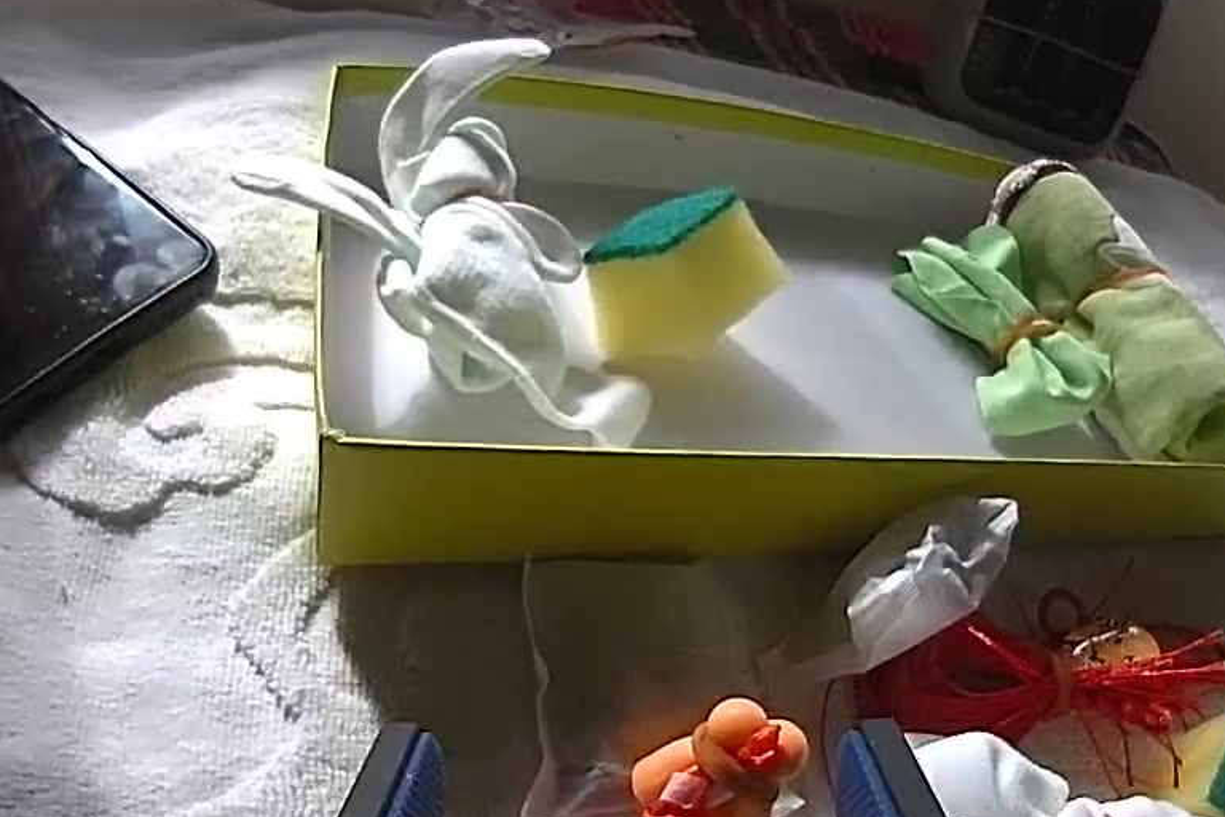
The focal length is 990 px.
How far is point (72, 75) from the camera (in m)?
0.286
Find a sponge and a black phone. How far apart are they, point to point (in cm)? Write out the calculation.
Sponge: pixel (685, 267), depth ~ 21.6 cm
Black phone: pixel (2, 244), depth ~ 20.4 cm
Gap across the image ~ 16.9 cm
Depth gap = 21.6 - 20.4 = 1.2 cm
Total distance = sqrt(gap across the image**2 + depth gap**2) = sqrt(16.9**2 + 1.2**2) = 16.9 cm
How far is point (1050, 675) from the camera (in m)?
0.194
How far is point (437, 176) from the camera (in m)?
0.215
